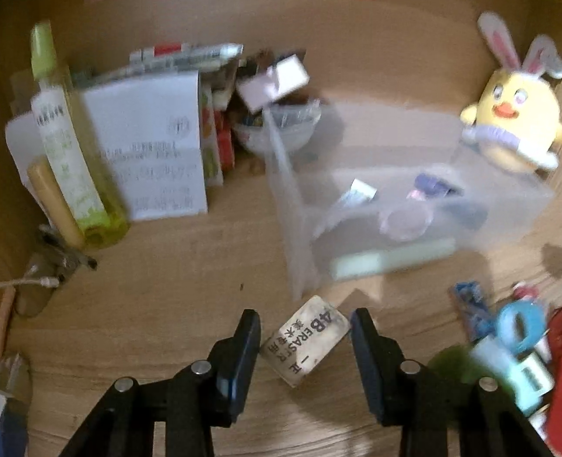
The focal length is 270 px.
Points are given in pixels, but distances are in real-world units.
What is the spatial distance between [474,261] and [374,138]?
0.169 m

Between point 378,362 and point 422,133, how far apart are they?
291mm

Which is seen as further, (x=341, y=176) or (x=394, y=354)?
(x=341, y=176)

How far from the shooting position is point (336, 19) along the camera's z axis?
268mm

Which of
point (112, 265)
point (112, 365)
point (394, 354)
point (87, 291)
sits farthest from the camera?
point (112, 265)

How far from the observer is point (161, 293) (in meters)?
0.187

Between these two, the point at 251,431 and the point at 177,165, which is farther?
the point at 177,165

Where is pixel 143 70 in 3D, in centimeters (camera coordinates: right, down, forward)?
(-12.7, -14.3, 18.8)

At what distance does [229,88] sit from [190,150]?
81mm

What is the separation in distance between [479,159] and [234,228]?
0.296 meters

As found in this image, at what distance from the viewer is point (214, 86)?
22.0 centimetres

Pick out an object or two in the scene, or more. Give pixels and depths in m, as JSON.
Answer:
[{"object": "eraser", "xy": [305, 344], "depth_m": 0.113}]

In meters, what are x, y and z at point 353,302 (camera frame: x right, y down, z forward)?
(0.050, 0.052, 0.178)

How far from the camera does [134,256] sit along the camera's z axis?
21.6cm

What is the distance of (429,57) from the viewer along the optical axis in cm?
30.6

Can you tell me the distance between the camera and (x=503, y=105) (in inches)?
10.56

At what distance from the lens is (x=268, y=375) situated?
5.62 inches

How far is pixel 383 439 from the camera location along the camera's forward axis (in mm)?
108
